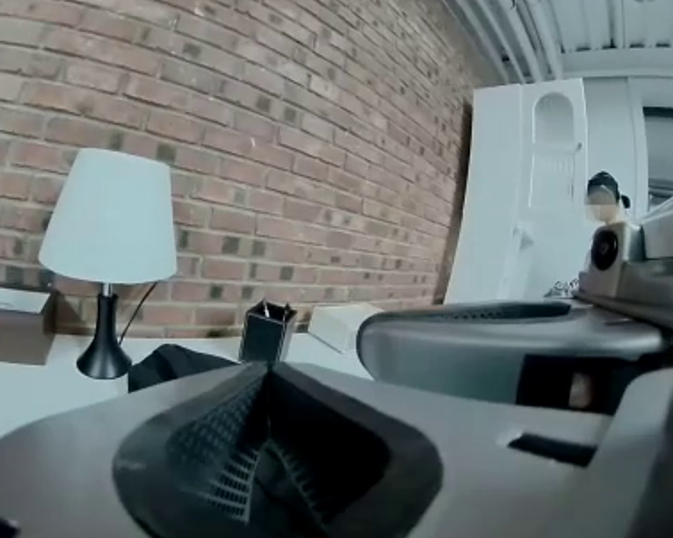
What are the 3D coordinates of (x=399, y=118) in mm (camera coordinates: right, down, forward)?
(255, -539, 917)

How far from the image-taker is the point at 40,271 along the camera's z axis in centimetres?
30.6

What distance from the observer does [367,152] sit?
0.831 meters

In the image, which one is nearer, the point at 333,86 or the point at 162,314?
the point at 162,314

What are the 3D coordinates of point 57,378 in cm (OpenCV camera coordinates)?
(-41.0, 19.5, 26.6)

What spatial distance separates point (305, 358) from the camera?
0.642 m

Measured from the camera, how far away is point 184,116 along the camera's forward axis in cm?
42.8

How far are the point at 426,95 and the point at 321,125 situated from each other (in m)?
0.645

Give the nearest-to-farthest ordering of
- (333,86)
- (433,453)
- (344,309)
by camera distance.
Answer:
(433,453), (333,86), (344,309)

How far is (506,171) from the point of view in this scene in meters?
1.184

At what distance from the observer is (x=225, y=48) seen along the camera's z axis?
0.439m

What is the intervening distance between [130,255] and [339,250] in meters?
0.631

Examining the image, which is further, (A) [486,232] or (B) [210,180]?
(A) [486,232]

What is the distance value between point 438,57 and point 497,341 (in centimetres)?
146.3

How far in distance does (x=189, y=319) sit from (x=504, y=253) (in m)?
1.306

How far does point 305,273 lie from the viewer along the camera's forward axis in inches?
30.25

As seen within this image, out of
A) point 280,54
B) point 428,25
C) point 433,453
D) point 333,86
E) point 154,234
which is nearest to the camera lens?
point 433,453

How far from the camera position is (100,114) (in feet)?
1.026

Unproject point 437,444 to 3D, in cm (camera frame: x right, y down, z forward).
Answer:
(2.4, 3.9, 5.7)

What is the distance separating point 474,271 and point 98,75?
153.9 centimetres

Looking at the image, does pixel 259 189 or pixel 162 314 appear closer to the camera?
pixel 162 314

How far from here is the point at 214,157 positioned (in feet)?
1.636

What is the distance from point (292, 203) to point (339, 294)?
356 mm
